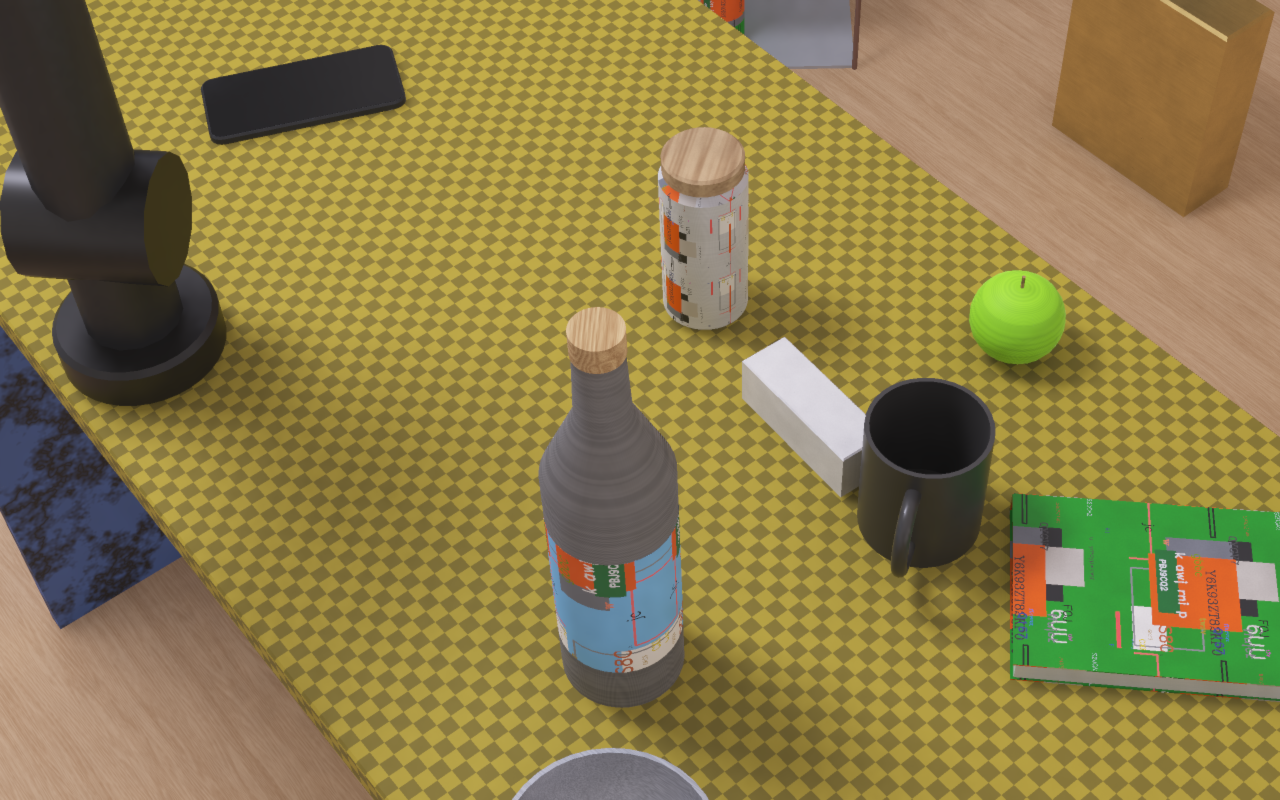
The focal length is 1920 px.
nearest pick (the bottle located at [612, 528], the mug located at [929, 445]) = the bottle
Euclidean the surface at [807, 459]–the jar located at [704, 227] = 0.17 meters
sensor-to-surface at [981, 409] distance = 1.19 meters
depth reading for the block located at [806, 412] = 1.26 meters
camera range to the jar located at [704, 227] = 1.28 meters
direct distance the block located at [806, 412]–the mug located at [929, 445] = 0.08 meters
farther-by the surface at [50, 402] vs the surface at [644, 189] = 0.58 meters
